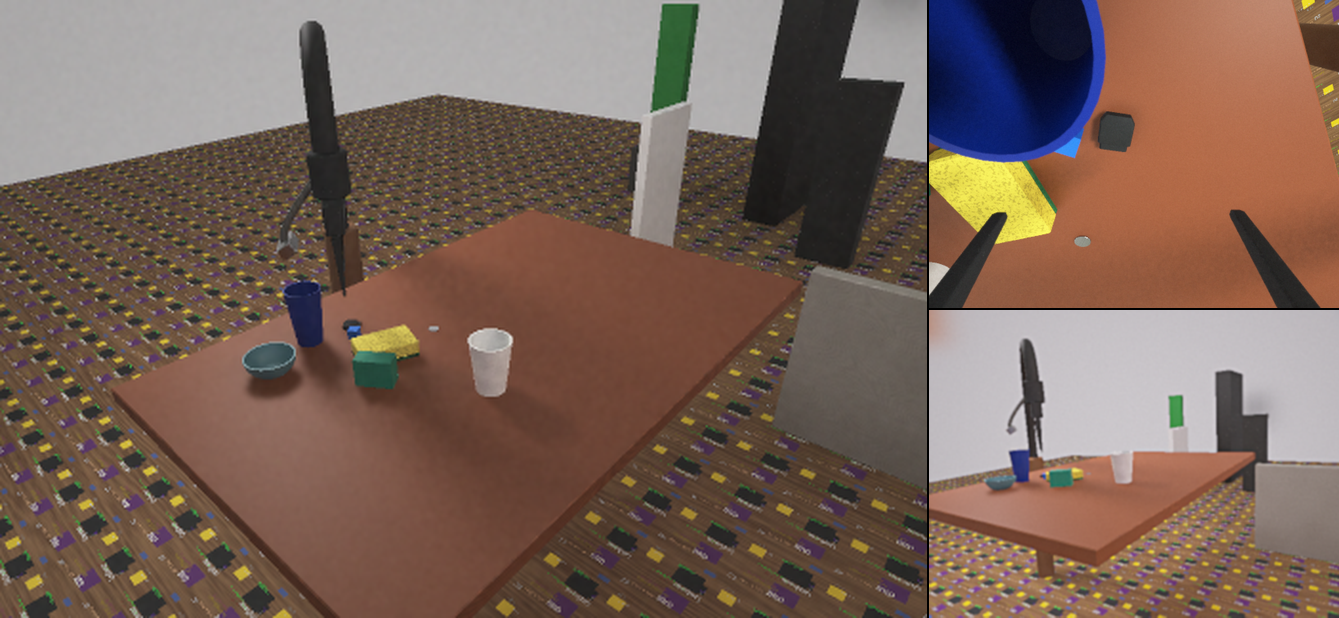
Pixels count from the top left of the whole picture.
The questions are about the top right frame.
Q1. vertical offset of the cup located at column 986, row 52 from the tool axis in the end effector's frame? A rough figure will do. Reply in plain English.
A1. 7 centimeters up in the tool frame.

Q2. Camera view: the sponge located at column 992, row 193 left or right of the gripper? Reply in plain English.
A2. My answer: left.

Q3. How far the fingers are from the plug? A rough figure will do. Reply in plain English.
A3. approx 8 centimeters

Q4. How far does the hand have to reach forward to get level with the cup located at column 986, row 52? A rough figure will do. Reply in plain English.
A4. 4 centimeters more.

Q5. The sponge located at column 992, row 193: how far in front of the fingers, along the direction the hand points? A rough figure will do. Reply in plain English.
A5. Approx. 6 centimeters.

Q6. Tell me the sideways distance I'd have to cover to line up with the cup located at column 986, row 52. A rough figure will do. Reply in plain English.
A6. 6 centimeters left or so.

